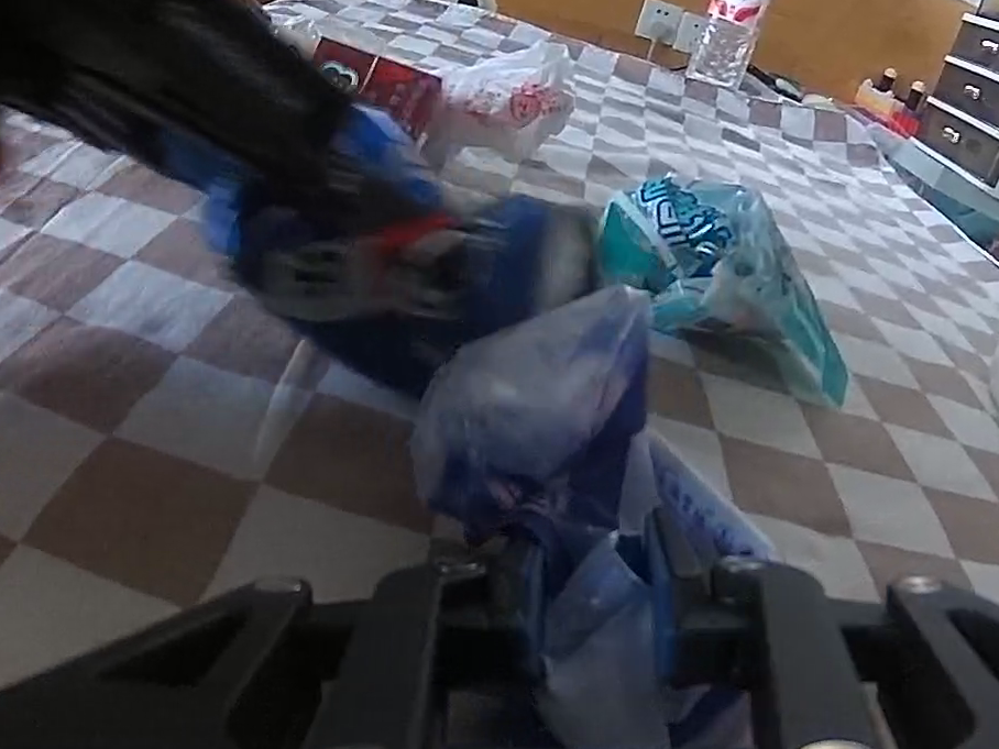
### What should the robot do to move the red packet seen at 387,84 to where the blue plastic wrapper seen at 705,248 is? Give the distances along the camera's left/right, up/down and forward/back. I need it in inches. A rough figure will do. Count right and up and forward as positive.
[+5, -3, -2]

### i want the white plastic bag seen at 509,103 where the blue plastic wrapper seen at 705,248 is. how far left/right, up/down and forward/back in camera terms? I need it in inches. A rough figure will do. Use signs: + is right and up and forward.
[+3, -3, -2]

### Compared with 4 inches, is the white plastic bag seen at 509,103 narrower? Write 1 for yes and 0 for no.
1

